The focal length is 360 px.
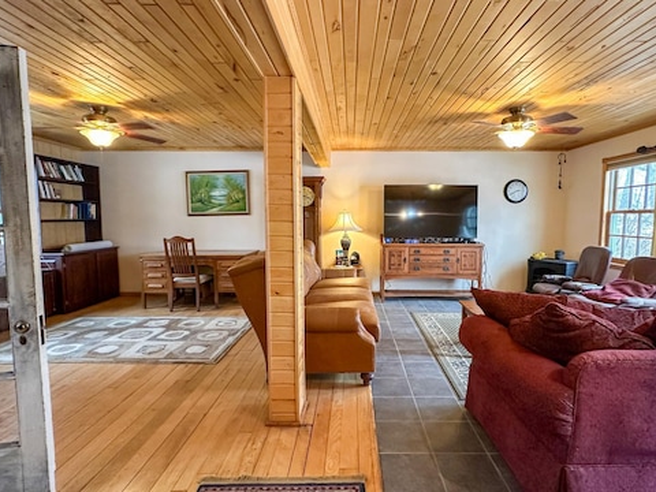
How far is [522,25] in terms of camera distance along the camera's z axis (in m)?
2.01

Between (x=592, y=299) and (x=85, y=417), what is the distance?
4.09 meters

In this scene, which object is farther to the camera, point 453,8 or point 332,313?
point 332,313

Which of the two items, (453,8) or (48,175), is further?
(48,175)

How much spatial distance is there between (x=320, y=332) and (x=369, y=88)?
2.05 m

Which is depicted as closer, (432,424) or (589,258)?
(432,424)

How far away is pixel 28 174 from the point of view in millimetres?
1546

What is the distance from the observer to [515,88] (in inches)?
117

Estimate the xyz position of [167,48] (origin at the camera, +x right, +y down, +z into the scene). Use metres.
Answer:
(-1.05, -1.30, 2.44)

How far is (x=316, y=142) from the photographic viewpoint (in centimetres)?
402

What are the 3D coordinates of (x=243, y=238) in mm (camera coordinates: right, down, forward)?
(-1354, -122, 5982)

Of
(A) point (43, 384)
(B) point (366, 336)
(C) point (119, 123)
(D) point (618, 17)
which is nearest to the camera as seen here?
(A) point (43, 384)

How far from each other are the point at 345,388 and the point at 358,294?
995mm

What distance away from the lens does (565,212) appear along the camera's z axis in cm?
548

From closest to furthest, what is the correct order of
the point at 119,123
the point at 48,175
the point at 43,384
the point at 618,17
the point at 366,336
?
the point at 43,384
the point at 618,17
the point at 366,336
the point at 119,123
the point at 48,175

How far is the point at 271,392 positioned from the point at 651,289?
3.48m

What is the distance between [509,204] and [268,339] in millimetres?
4793

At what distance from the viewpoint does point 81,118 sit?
13.5ft

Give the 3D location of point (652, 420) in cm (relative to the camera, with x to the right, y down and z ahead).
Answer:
(122, 66, 128)

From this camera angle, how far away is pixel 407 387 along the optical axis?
2741 mm

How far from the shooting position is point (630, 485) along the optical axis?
52.2 inches

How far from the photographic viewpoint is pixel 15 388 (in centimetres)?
156

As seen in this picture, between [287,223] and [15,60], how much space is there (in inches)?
53.4
